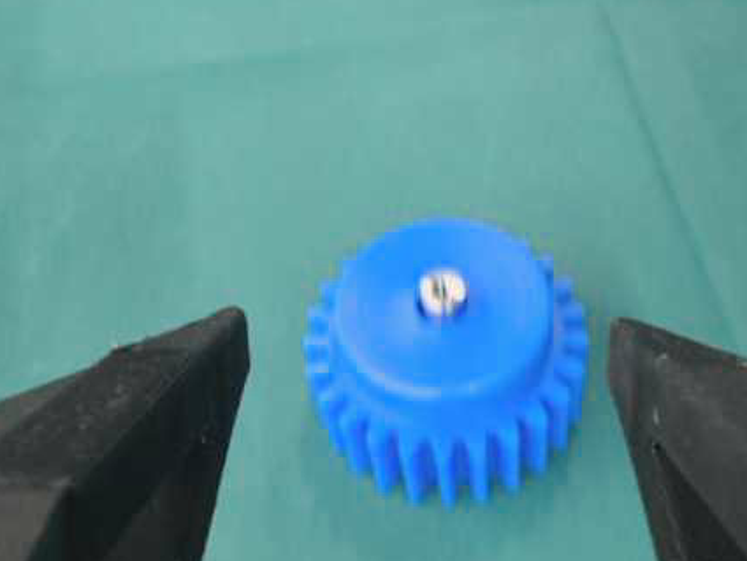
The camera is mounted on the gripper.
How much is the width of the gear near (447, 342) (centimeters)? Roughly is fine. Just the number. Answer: 8
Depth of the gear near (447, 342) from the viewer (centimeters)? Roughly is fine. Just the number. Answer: 30
